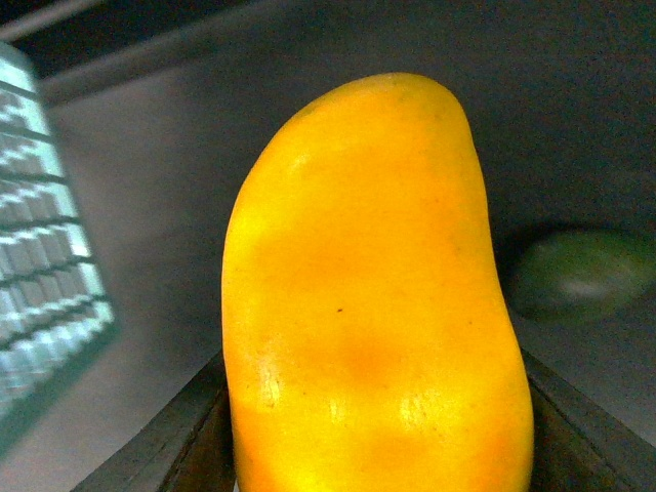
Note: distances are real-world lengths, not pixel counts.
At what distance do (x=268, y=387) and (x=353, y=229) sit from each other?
0.030 meters

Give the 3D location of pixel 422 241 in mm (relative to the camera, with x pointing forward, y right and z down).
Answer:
(67, 16, -2)

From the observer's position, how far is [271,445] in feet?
0.223

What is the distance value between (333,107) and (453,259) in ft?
0.112

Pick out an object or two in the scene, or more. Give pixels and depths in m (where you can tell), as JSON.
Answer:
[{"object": "yellow-orange mango", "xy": [368, 297], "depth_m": 0.067}, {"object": "green fruit", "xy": [579, 272]}]

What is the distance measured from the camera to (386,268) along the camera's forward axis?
67 millimetres

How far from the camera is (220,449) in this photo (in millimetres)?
76

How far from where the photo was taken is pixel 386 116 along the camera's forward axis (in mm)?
70

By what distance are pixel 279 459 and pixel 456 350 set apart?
0.113 feet

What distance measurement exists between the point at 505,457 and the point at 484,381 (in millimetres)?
14

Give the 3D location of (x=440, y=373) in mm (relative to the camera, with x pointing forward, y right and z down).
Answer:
(65, 18, 20)

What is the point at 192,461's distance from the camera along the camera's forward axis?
6.7cm

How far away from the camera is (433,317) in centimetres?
6.7

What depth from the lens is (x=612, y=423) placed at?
0.066 m

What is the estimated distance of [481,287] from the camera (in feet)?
0.229
